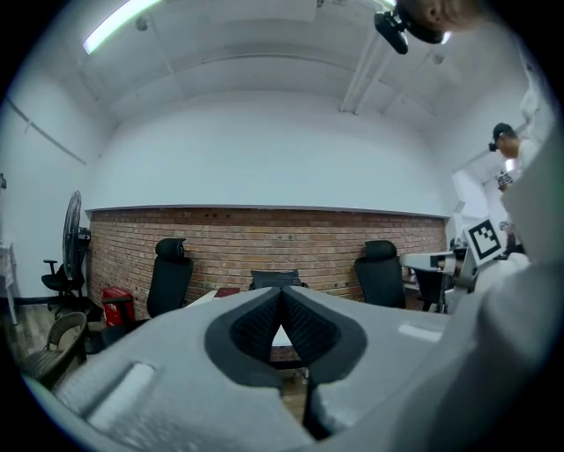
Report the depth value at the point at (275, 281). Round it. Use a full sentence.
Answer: The point at (275, 281) appears at a camera distance of 0.76 metres.
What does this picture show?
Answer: A fisheye view past a gripper shows a room with black office chairs in front of a low brick wall, with white wall above it.
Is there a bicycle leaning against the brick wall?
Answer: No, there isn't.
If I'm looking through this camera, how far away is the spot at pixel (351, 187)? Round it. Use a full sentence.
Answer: The camera is separated from the spot at pixel (351, 187) by 1.07 metres.
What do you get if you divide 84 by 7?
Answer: 12
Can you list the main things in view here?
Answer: Black office chairs, brick wall, white wall, ceiling light, gripper, black-and-white square marker
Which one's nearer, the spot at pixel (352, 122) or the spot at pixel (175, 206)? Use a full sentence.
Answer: From the camera's viewpoint, the closer of the spot at pixel (352, 122) and the spot at pixel (175, 206) is the spot at pixel (175, 206).
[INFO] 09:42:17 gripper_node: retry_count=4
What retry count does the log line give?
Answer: The log gives a retry count of 4.
